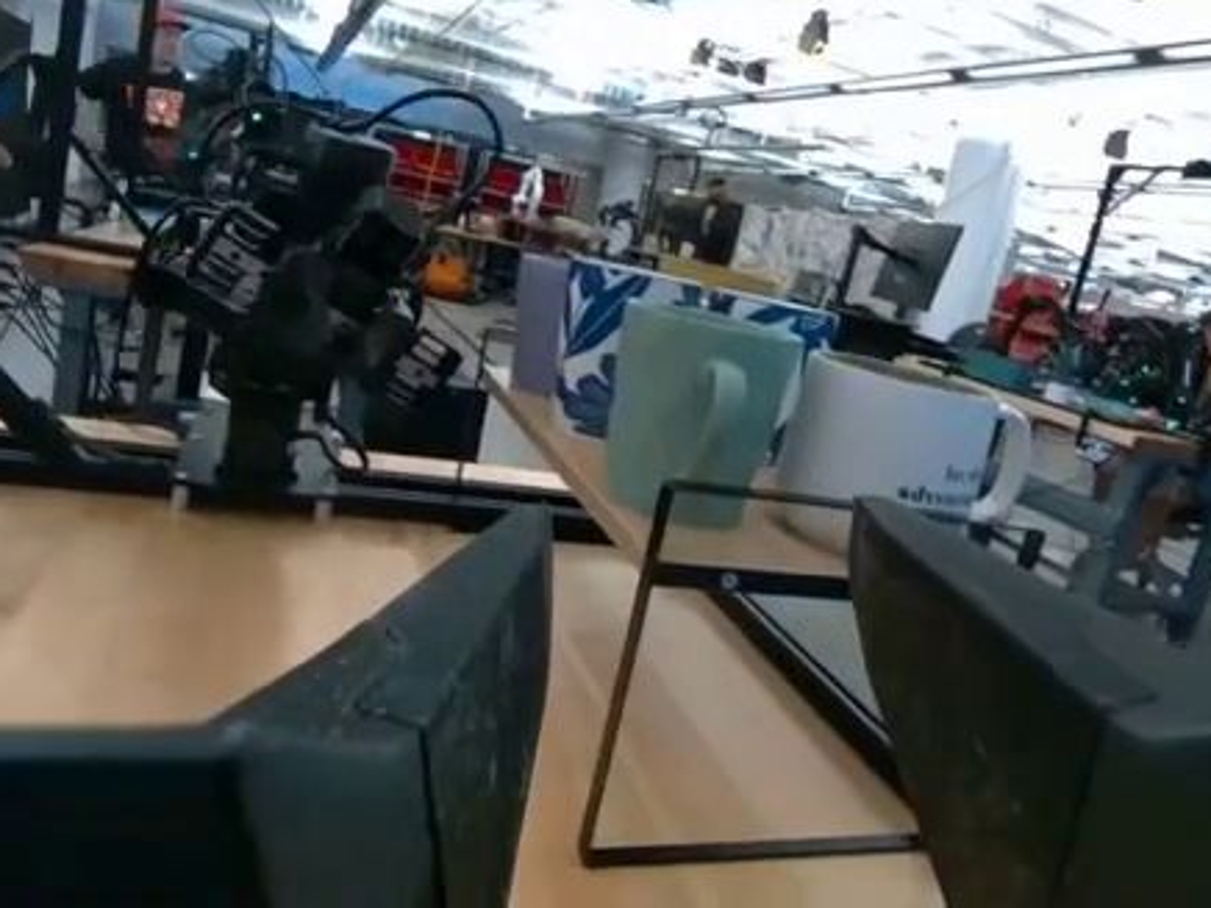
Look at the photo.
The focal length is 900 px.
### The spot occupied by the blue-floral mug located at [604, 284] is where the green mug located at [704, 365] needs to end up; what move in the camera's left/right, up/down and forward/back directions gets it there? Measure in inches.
left 1.7 / up 2.1 / forward 5.2

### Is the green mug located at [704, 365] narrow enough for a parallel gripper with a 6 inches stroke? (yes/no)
Yes.

